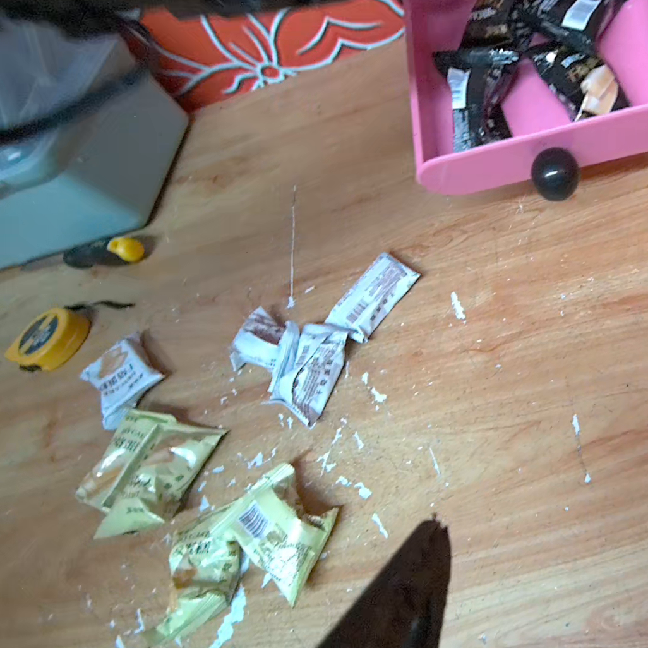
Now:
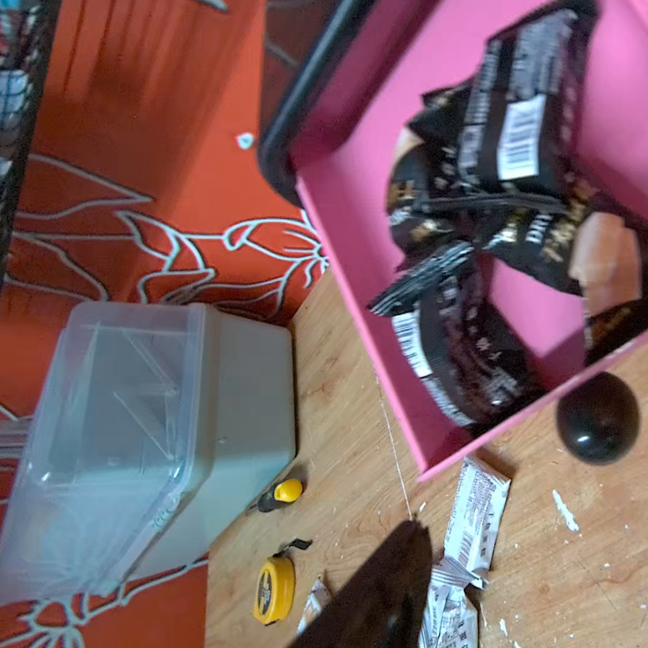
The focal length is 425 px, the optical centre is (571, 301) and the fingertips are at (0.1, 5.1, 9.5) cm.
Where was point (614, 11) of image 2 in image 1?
out of view
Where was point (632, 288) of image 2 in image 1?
[606, 107]
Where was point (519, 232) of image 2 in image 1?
[557, 57]
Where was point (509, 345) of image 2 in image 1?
[503, 132]
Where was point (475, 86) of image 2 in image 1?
out of view
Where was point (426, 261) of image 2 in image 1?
[485, 50]
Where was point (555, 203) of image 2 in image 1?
[586, 50]
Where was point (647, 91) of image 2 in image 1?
[643, 38]
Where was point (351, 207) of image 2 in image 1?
[424, 3]
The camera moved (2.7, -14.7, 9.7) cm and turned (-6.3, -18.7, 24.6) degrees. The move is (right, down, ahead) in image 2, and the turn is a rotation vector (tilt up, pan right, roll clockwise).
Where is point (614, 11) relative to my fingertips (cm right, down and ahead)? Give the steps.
Match in image 1: out of view, so can't triangulate
Estimated depth ≈ 15.3 cm
Right of the camera ≈ 1.6 cm
Down from the camera ≈ -9.7 cm
From the fingertips = (right, down, depth) - fingertips = (1.6, -9.7, 15.3) - (0.1, 5.1, 9.5) = (1.5, -14.8, 5.8) cm
If I closed now, would that point be between the fingertips? no
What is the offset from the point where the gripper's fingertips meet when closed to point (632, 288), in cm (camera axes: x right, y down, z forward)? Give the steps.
Match in image 1: (606, 107)
Lens distortion: small, but non-square pixels can throw off triangulation
Estimated depth ≈ 13.5 cm
Right of the camera = (x - centre x) · depth / focal length = (632 - 571) · 13.5 / 425 = 1.9 cm
Down from the camera = (y - centre y) · depth / focal length = (288 - 301) · 13.5 / 425 = -0.4 cm
From the fingertips = (right, down, depth) - fingertips = (1.9, -0.4, 13.5) - (0.1, 5.1, 9.5) = (1.8, -5.5, 4.0) cm
If I closed now, would that point be between the fingertips? no
